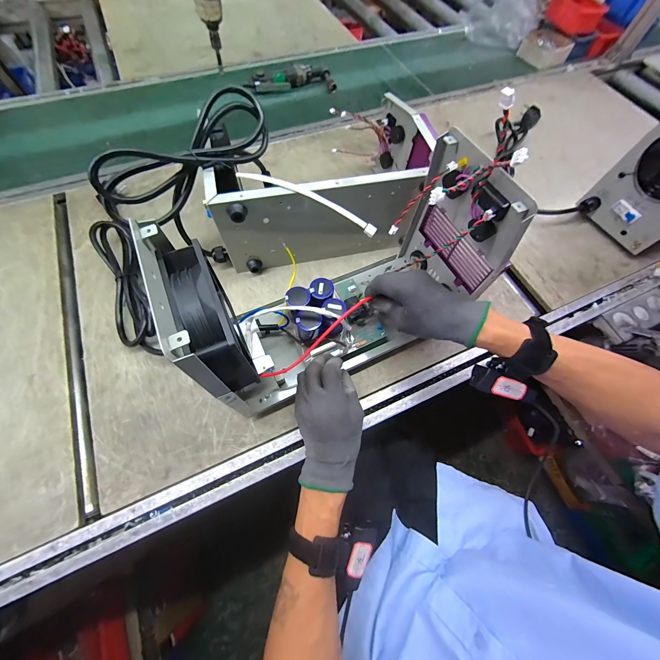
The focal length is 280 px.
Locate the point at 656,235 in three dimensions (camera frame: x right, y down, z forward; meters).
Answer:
(0.606, -0.176, 0.518)

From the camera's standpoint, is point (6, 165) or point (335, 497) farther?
point (6, 165)

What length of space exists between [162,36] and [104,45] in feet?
0.578

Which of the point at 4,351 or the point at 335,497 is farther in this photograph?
the point at 4,351

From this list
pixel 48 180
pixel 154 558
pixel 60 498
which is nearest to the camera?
pixel 60 498

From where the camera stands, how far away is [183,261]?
0.258 meters

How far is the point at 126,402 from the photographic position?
40.1 centimetres

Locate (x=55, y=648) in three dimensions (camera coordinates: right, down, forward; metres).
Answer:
(-0.513, 0.595, 0.521)

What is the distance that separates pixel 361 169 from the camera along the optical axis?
2.019ft

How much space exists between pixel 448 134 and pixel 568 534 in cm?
138.1

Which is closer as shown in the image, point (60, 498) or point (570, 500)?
point (60, 498)

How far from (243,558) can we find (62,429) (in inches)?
34.32

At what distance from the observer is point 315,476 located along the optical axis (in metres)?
0.336

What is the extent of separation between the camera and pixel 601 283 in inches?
21.07

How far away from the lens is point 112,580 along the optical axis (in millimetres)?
593

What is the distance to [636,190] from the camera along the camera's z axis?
50.5cm

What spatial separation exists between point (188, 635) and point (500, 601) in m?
1.031

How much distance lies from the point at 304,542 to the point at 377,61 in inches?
46.14

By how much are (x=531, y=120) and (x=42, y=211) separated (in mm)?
1115

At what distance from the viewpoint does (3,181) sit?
0.574 m

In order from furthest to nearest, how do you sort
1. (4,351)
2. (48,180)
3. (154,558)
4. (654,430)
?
(154,558), (48,180), (4,351), (654,430)

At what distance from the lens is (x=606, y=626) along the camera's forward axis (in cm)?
21.4

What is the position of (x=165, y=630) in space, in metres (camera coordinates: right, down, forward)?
(-0.380, 0.692, 0.642)
